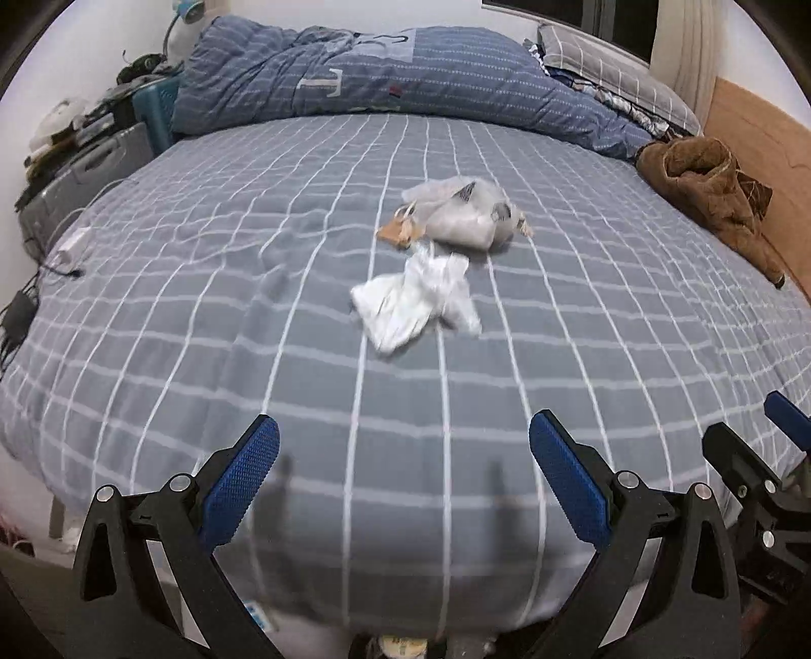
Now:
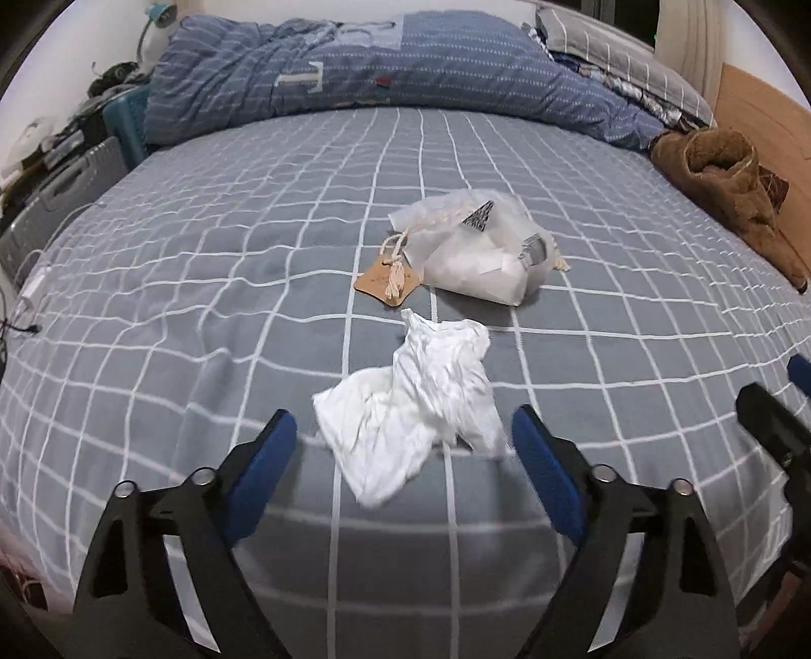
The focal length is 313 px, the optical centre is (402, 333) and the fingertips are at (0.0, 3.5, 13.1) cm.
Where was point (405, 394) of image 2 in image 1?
[411, 286]
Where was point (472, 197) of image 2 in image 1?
[462, 181]
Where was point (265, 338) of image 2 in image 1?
[312, 262]
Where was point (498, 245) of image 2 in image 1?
[477, 209]
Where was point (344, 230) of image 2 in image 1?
[368, 202]
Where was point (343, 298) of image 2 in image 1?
[368, 242]
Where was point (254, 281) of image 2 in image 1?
[299, 232]
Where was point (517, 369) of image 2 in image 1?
[490, 291]
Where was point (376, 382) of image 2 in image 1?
[392, 282]
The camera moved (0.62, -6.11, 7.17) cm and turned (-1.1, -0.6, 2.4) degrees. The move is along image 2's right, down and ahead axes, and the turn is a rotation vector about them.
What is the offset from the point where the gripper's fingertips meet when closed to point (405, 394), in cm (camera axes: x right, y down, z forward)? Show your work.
In image 1: (411, 286)
Lens distortion: small
Without the rotation = (411, 286) rotated by (1.1, 0.6, -2.4) degrees = (412, 279)
Disparity in y = 279 - 394 = -115 px
Pixels from centre = 279 - 333 = -54 px
Depth = (focal length * move down - pixels from centre * move ahead) / disparity = (313 * (-6.11) - (-54) * 7.17) / (-115) = (-1912.43 - (-387.18)) / (-115) = -1525.25 / (-115) = 13.3 cm
Right of the camera = (x - centre x) * depth / focal length = (405 - 402) * 13.3 / 313 = 0.1 cm
Down from the camera = (y - centre y) * depth / focal length = (394 - 333) * 13.3 / 313 = 2.6 cm
Offset = (right, down, depth) - fingertips = (0.1, 2.6, 13.3) - (0.0, 3.5, 13.1) = (0.1, -0.9, 0.2) cm
Between the fingers? yes
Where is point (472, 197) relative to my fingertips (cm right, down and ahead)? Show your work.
In image 1: (462, 181)
Lens distortion: too large to triangulate
Depth ~ 20.3 cm
Right of the camera ~ 4.9 cm
Down from the camera ~ -9.6 cm
Offset = (right, down, depth) - fingertips = (4.9, -9.6, 20.3) - (0.0, 3.5, 13.1) = (4.9, -13.1, 7.2) cm
Between the fingers? no
